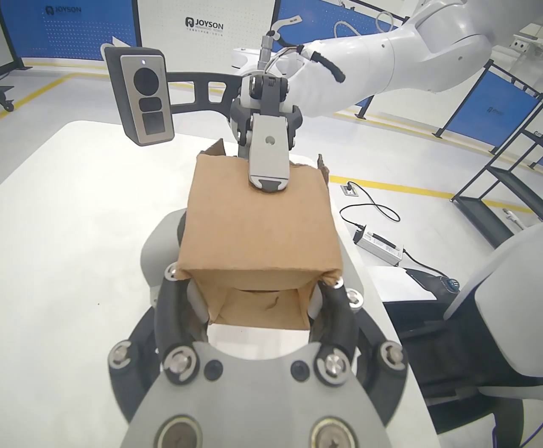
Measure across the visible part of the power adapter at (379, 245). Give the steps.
True size ≈ 29.3 cm
Opposite edges: (355, 231), (401, 258)
Size in the image = √((401 − 355)² + (258 − 231)²) = 53 px
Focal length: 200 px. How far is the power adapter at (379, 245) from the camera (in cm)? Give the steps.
Distance = focal length × true size / size in the image = 200 × 29.3 / 53 = 110.6 cm
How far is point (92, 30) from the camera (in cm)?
193.8
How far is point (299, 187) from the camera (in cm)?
11.1
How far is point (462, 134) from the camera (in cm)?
304.3
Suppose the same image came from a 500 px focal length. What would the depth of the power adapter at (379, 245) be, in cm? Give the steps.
Distance = focal length × true size / size in the image = 500 × 29.3 / 53 = 276.4 cm
